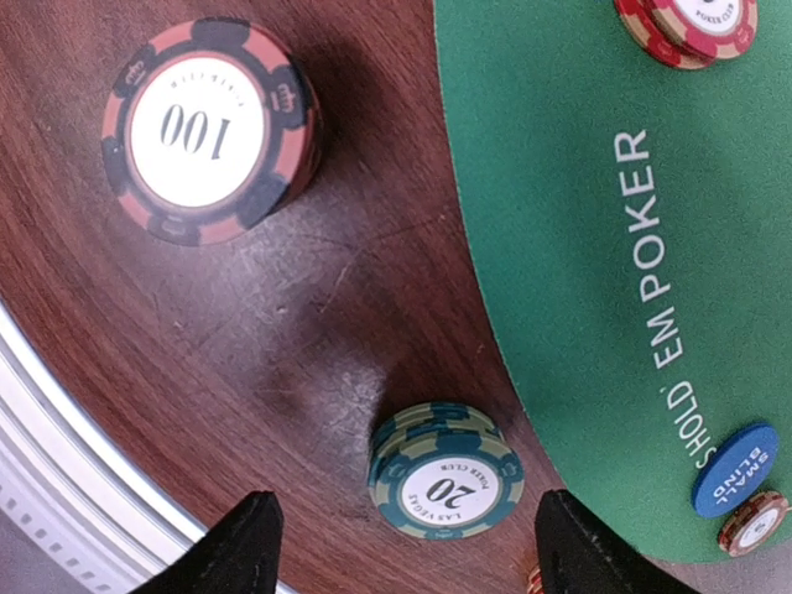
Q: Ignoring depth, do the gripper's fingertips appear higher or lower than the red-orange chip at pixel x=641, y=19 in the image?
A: lower
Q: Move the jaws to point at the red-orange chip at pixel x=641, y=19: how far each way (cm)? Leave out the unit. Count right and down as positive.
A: (+5.8, -11.9)
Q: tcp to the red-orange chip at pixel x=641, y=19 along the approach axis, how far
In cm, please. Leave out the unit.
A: 3.7
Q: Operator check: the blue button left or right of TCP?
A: right
